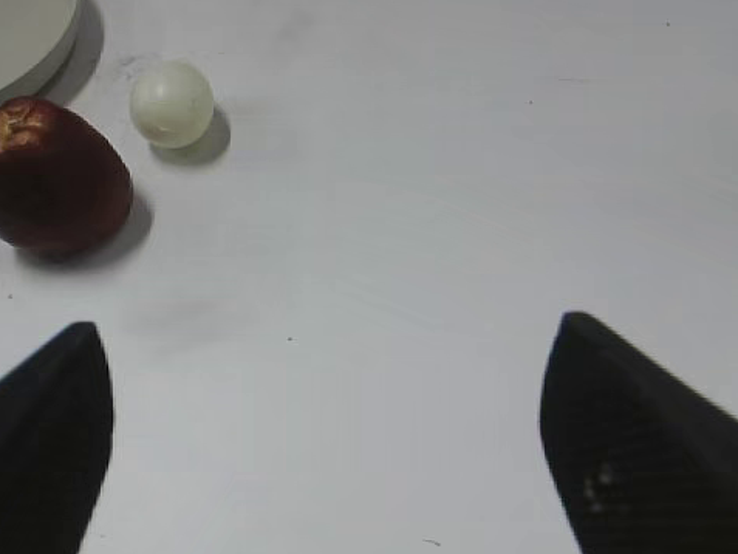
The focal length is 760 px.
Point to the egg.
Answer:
[172,104]

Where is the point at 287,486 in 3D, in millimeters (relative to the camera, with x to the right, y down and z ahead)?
(-34, 86, 319)

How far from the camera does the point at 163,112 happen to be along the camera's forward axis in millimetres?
394

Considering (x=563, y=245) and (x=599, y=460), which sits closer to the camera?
(x=599, y=460)

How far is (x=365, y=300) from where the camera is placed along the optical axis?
0.371m

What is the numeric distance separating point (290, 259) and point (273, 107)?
0.368ft

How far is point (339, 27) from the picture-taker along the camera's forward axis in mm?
486

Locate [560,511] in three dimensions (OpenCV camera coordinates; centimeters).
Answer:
(7.6, 9.3, 31.5)

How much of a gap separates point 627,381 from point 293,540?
0.776 feet

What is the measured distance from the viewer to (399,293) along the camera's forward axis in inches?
14.69

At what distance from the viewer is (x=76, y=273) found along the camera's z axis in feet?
1.248

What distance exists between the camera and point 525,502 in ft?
1.039

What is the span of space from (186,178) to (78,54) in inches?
5.37

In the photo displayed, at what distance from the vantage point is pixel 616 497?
0.328 feet

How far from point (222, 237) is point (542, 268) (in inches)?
6.45

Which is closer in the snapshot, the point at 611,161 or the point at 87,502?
the point at 87,502

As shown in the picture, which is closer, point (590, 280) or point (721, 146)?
point (590, 280)

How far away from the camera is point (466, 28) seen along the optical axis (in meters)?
0.484
